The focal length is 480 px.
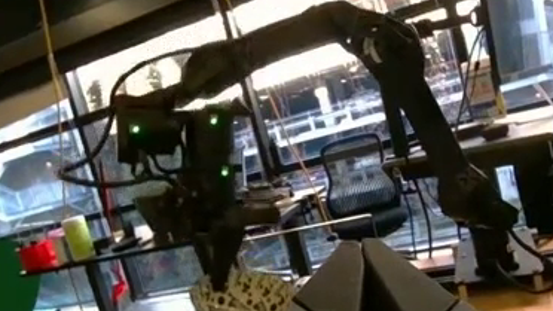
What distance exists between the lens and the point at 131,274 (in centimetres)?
383.2

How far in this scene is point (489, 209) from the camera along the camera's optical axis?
66.6cm

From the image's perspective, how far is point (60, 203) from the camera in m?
3.958

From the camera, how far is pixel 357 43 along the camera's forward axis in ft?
2.085

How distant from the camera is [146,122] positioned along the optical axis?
561 mm

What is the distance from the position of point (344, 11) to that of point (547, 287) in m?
0.469

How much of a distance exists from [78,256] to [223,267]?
2055 millimetres

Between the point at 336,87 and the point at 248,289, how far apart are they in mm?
2752

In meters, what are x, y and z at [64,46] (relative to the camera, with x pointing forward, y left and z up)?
(3.604, 1.503, 0.771)

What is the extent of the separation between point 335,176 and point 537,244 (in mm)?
2456

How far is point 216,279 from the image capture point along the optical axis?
1.869 ft

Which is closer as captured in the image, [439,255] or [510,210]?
[510,210]

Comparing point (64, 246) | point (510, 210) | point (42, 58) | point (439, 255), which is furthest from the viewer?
point (42, 58)

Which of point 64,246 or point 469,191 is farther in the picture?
point 64,246

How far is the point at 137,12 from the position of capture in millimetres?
3345

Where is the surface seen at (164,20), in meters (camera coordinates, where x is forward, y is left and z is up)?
(3.446, 0.767, 0.931)

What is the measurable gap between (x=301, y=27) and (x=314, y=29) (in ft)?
0.059

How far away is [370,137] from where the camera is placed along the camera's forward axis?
10.382 ft

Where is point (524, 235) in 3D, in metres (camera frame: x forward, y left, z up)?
(0.704, -0.381, -0.123)

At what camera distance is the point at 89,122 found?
3.793 meters

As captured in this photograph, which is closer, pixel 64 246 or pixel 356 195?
pixel 64 246

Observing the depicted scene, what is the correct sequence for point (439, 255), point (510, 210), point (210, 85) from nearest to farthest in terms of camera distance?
point (210, 85), point (510, 210), point (439, 255)

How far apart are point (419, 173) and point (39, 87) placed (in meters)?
3.409
